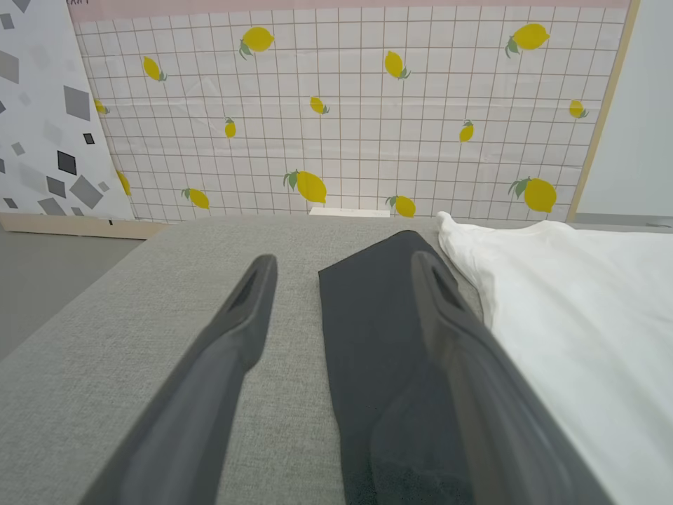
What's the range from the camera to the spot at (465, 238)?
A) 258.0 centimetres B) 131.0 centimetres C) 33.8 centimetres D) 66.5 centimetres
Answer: C
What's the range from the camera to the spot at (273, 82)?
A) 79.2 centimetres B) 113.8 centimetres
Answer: A
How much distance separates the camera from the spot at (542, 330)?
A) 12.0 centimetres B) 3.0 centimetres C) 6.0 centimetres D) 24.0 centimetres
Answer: D
